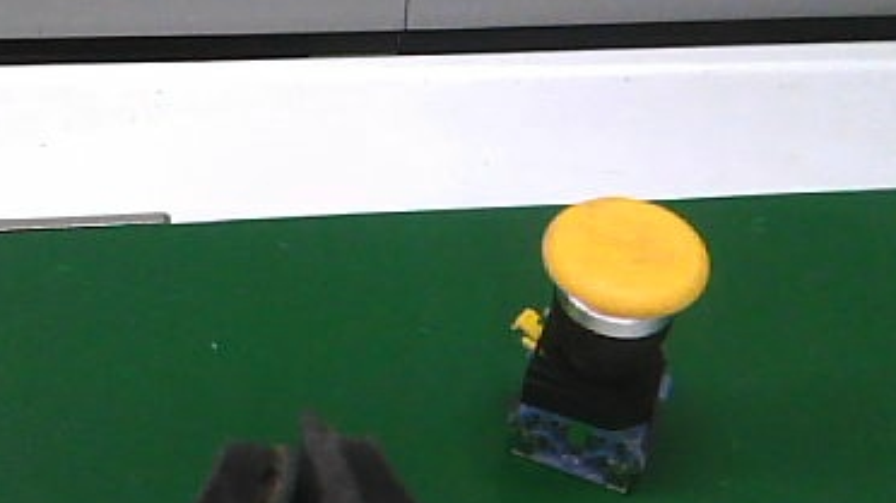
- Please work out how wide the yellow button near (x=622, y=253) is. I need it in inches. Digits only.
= 1.5
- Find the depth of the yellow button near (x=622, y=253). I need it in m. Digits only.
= 0.287
